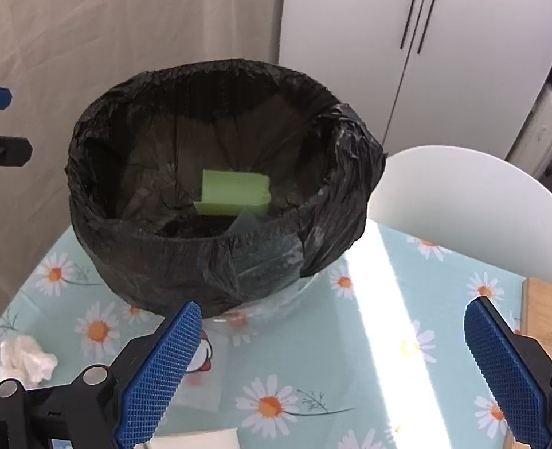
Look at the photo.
whats closer to the camera point [120, 390] or point [293, 397]
Answer in a sentence.
In the depth comparison of point [120, 390] and point [293, 397], the closer one is point [120, 390].
Report the depth value at point [241, 379]. Measure in millimetres. Answer in a sentence.
Point [241, 379] has a depth from the camera of 324 millimetres.
What distance separates point [214, 228] from the camera (millimetres)? Answer in a sentence.
Seen from the camera, point [214, 228] lies at a depth of 402 millimetres.
